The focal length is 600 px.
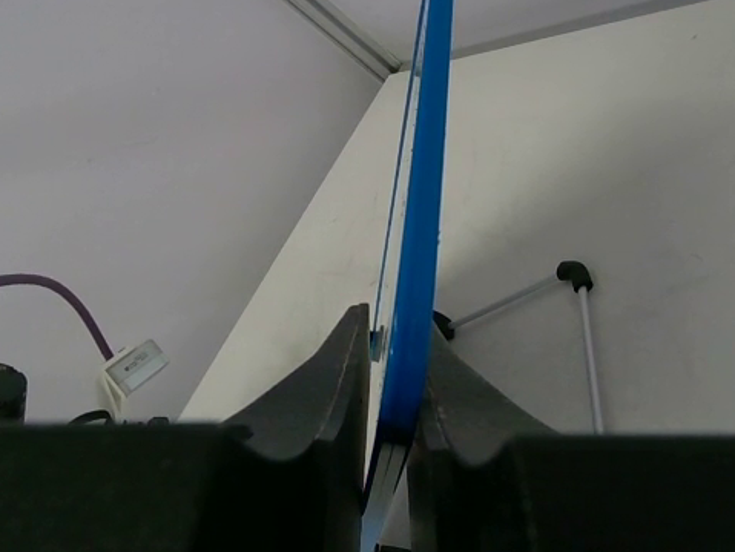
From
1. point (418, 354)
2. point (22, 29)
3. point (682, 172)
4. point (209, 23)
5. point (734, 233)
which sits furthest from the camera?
point (209, 23)

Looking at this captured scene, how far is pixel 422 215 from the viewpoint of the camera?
3.84 inches

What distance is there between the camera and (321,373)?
0.100m

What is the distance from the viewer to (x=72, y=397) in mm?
738

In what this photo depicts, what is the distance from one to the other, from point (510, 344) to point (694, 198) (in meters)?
0.129

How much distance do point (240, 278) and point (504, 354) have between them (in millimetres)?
503

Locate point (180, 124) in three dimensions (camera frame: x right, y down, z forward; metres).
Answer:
(-0.227, -0.184, 0.726)

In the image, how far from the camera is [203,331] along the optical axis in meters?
0.786

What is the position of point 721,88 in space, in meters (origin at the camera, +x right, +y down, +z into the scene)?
(0.200, -0.106, 0.324)

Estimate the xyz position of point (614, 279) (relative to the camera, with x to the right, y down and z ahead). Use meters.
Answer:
(0.134, 0.002, 0.319)

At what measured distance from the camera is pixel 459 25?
610 millimetres

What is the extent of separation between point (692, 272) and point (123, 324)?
2.144 feet

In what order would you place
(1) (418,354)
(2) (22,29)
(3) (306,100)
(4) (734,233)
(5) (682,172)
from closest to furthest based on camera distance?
1. (1) (418,354)
2. (4) (734,233)
3. (5) (682,172)
4. (2) (22,29)
5. (3) (306,100)

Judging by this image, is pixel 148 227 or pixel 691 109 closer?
pixel 691 109

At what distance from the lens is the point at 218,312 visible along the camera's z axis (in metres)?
0.789

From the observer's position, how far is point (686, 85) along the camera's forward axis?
13.62 inches

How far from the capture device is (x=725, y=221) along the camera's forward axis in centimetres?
28.2

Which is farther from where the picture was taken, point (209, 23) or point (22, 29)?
point (209, 23)

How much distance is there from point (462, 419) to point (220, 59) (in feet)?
2.405

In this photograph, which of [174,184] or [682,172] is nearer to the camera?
[682,172]

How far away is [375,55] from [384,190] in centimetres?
27.7

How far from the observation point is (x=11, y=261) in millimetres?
685

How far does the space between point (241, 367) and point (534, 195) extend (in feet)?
1.301
